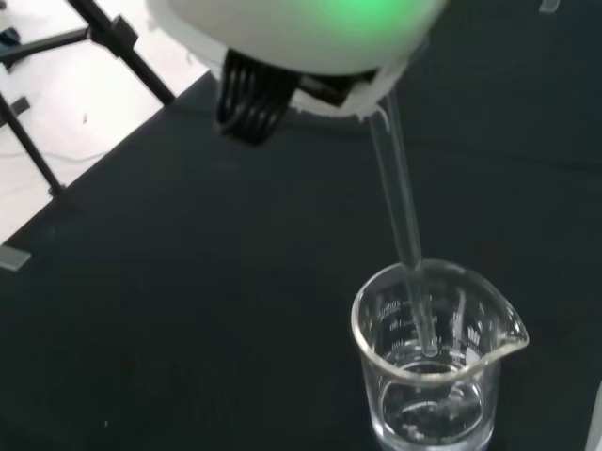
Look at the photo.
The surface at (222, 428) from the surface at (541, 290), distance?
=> ~8in
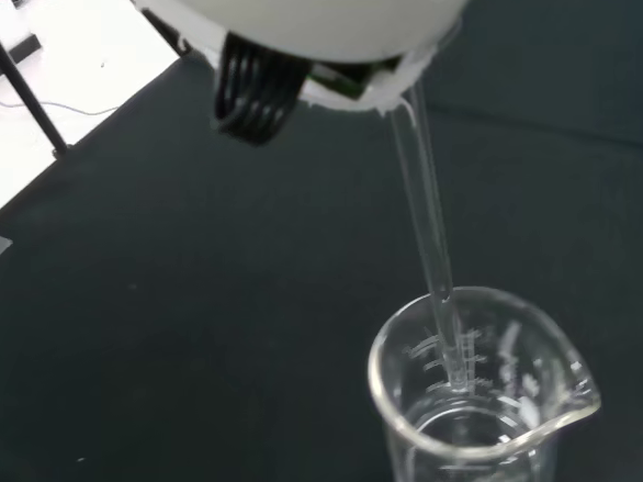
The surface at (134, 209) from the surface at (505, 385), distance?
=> ~11in
